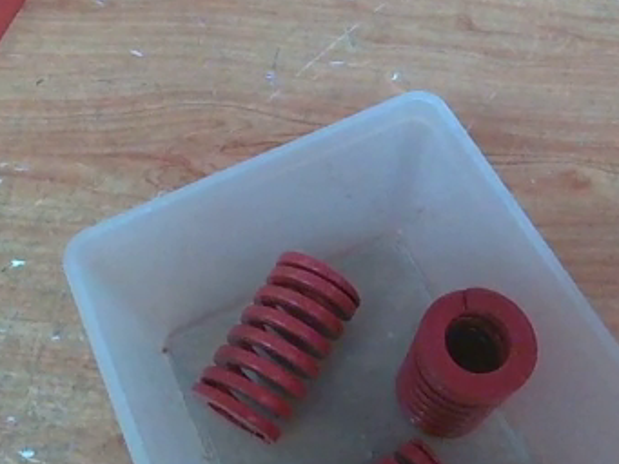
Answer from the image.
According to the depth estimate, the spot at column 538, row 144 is 26.9 cm from the camera.
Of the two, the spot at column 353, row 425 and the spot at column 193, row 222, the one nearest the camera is the spot at column 193, row 222.
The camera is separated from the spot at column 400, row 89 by 28.1 cm.
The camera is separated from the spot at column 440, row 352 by 17.9 cm.
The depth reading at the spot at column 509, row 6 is 29.8 cm.
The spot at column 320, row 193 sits 20.5 cm from the camera.
